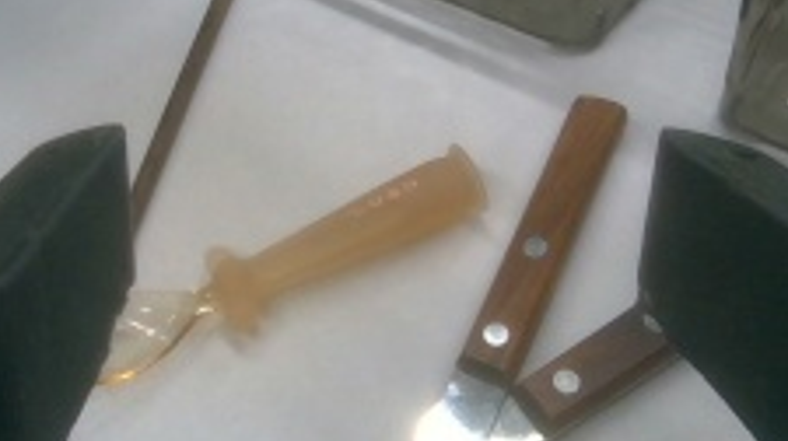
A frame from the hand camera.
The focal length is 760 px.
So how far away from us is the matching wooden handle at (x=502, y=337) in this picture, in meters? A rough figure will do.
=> 0.18 meters
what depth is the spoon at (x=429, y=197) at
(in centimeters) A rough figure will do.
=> 22 centimeters
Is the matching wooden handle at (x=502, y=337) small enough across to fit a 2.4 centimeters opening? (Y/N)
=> Y
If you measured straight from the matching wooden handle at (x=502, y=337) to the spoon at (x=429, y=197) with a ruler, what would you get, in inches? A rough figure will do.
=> 2 inches
